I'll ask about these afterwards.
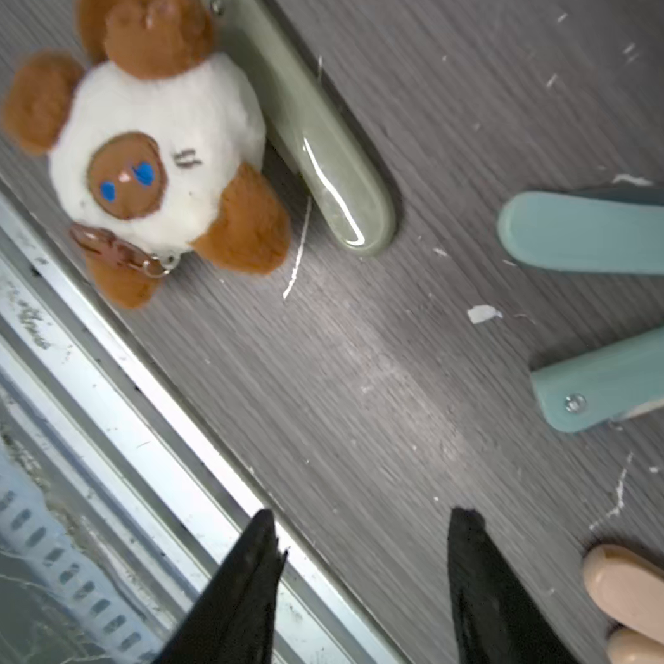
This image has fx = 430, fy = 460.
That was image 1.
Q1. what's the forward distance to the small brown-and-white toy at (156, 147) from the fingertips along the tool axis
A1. 6.1 centimetres.

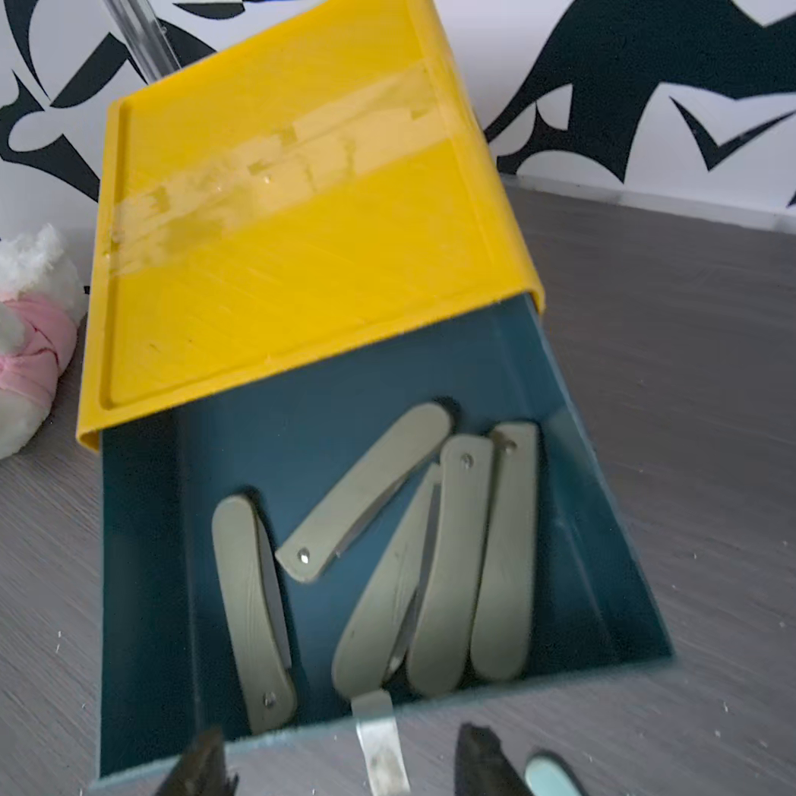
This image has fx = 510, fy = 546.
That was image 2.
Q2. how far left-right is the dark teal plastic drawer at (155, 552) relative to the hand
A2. I'd say 9.1 centimetres left.

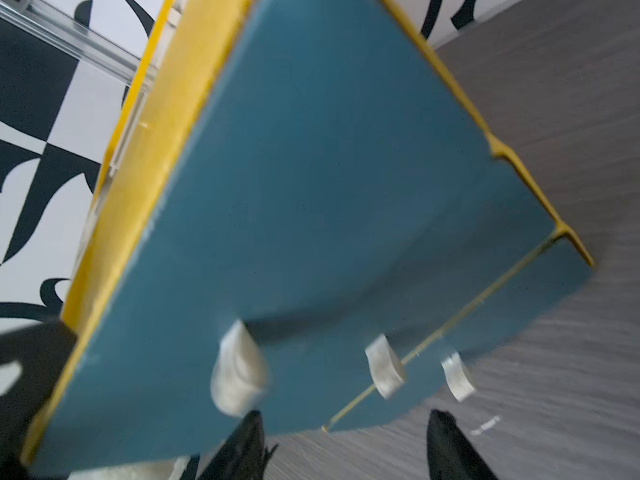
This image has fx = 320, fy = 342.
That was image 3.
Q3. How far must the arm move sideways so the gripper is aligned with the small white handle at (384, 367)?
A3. Approximately 1.2 centimetres right.

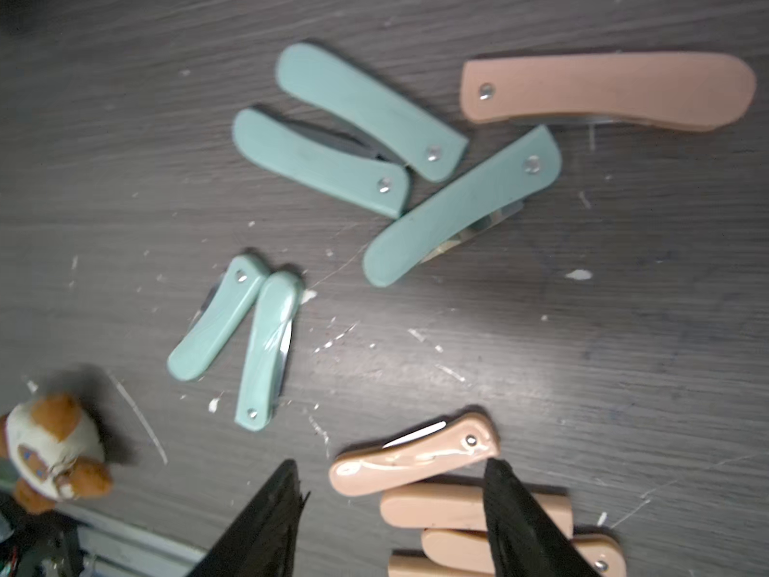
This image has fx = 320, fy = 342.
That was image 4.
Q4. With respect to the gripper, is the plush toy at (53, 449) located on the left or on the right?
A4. From what I can see, left.

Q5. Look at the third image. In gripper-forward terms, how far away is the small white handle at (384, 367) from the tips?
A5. 4.1 centimetres in the pointing direction.

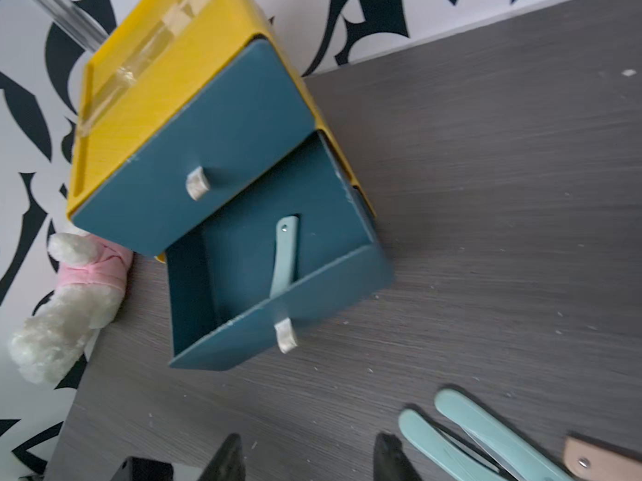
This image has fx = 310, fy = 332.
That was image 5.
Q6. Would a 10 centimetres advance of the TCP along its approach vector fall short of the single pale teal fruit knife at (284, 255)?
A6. Yes.

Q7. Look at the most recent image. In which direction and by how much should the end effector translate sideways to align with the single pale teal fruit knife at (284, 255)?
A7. Maybe 3.3 centimetres left.

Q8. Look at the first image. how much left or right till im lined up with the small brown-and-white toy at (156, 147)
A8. Estimate: 6.3 centimetres left.

